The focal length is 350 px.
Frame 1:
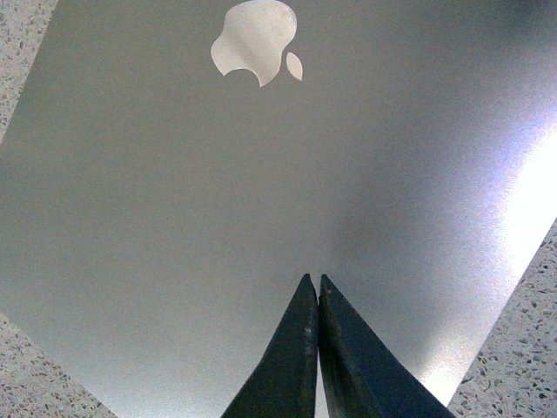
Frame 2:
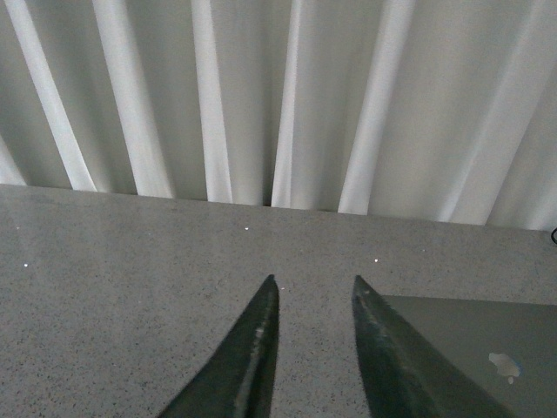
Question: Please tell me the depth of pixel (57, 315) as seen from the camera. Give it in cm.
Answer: 43.4 cm or so.

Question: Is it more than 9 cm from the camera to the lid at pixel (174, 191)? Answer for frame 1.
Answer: yes

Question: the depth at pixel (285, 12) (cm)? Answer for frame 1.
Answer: It's 12.0 cm away.

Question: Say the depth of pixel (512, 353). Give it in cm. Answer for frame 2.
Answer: Around 40.3 cm.

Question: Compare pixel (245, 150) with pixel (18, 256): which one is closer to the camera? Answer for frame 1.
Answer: Should be pixel (245, 150).

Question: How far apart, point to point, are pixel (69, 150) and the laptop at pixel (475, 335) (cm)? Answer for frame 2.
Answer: Close to 74.4 cm.

